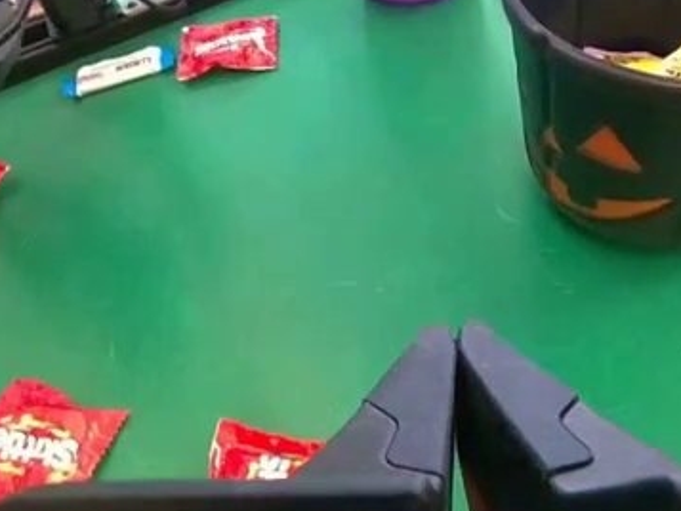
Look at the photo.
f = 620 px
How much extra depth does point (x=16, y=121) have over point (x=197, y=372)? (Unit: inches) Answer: I'd say 7.3 in.
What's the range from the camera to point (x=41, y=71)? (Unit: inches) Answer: 22.7 in from the camera.
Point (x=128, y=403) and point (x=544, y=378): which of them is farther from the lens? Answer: The farther one is point (x=128, y=403).
